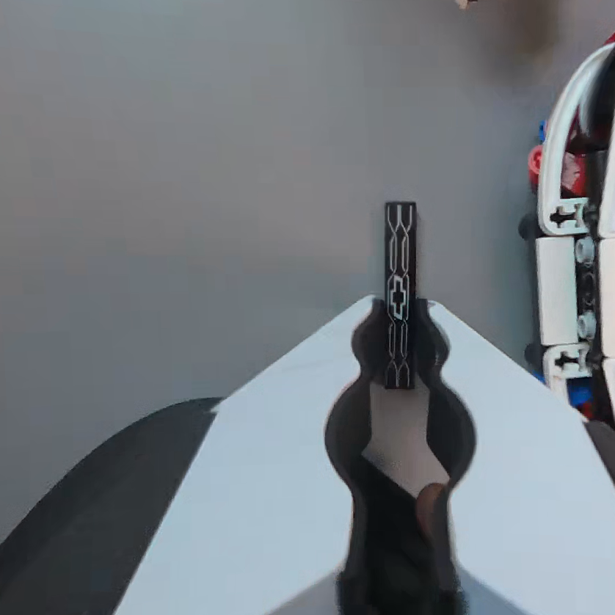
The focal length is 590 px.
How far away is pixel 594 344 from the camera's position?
0.388ft

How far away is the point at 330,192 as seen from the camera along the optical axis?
0.510ft

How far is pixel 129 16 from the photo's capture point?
0.159 meters

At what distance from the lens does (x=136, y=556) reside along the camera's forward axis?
74 mm

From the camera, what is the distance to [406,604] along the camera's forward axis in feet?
0.452

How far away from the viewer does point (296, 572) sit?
69 mm

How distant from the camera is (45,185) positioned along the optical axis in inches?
6.35

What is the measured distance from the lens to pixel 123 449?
0.488ft

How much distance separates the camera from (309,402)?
98 millimetres
